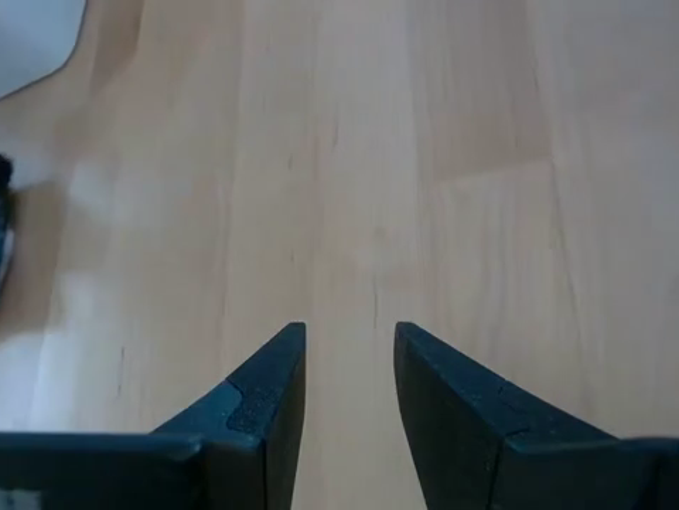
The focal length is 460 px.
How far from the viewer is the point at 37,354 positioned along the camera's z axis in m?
0.26

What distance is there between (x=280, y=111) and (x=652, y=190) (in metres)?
0.16

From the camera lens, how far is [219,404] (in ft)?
0.21

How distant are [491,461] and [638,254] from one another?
11.6 centimetres

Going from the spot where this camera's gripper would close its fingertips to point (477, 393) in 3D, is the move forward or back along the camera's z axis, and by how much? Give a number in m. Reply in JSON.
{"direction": "back", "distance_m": 0.038}

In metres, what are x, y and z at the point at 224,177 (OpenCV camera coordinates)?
(-0.061, -0.040, 0.236)

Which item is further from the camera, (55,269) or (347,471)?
(55,269)

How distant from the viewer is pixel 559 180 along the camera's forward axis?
6.48 inches

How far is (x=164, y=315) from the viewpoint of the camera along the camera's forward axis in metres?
0.23

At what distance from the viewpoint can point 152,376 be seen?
21.8 centimetres

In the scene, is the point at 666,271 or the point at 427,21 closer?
the point at 666,271

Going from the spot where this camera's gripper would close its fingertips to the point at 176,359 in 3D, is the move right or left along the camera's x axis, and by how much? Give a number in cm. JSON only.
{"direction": "left", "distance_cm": 8.1}

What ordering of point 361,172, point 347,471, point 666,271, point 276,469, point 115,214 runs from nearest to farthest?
point 276,469
point 666,271
point 347,471
point 361,172
point 115,214

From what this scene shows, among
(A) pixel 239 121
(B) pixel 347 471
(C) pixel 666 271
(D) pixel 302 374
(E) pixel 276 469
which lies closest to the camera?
(E) pixel 276 469

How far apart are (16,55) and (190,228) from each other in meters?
0.24

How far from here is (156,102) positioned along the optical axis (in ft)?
0.93

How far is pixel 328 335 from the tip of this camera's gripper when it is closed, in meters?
0.08

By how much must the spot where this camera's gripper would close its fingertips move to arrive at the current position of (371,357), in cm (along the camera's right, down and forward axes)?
(1.0, 1.9, 6.5)

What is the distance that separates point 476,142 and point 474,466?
0.14 m

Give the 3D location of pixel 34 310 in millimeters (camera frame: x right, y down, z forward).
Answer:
(-194, 36, 276)

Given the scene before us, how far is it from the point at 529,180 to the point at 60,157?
310mm

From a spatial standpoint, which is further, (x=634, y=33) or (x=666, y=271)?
(x=634, y=33)

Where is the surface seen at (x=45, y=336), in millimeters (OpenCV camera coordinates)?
(-179, 49, 264)

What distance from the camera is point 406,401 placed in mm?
95

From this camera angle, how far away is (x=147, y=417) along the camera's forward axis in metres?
0.21

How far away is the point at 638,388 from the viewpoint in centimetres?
13.8

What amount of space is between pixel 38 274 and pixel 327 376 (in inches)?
8.79
